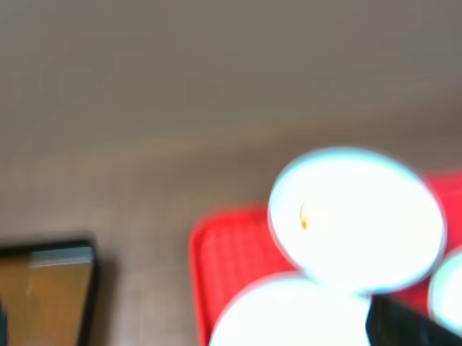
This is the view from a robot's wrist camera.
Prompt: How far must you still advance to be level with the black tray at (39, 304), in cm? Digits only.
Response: 25.0

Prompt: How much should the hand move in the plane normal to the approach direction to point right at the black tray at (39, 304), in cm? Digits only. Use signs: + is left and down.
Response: +17.3, +24.7

